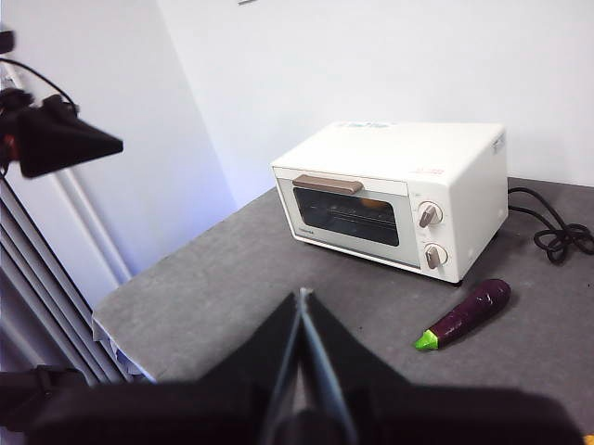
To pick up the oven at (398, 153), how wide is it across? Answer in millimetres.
274 mm.

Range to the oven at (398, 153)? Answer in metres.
0.691 m.

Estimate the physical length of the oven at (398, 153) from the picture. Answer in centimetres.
41.7 cm.

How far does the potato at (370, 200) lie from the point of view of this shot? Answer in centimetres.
68.1 cm.

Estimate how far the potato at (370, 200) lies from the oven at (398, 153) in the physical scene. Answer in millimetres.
93 mm.

